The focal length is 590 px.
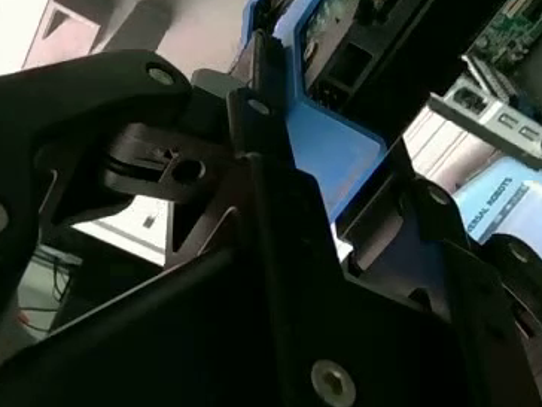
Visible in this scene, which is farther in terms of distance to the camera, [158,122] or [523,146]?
[523,146]

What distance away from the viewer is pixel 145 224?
59.2 centimetres

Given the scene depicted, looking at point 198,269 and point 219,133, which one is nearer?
point 198,269

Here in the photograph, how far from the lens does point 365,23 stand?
0.406ft

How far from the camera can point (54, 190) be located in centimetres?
9.5

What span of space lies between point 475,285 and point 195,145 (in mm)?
53

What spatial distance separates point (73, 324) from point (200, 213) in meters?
0.047

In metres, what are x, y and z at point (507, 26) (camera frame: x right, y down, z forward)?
(0.182, -0.136, 0.440)

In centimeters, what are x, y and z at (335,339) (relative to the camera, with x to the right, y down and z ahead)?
(0.8, 1.6, 7.4)

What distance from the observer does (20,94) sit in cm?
8.6

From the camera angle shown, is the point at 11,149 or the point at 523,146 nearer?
the point at 11,149

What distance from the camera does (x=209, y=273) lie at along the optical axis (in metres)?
0.081

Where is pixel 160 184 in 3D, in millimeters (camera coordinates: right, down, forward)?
(-20, -4, 109)

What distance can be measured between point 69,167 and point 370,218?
0.068 m

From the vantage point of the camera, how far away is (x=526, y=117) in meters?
0.318

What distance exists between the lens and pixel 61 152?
90 millimetres

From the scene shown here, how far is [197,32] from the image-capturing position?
0.459 meters

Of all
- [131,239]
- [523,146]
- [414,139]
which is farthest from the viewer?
[131,239]

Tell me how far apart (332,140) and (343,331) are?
0.205 ft

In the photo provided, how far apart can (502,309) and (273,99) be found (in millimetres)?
60

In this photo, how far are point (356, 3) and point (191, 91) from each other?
0.043 metres

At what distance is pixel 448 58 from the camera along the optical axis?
0.124m

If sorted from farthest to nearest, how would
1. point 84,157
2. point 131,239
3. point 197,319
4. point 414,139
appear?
point 131,239 > point 414,139 > point 84,157 > point 197,319
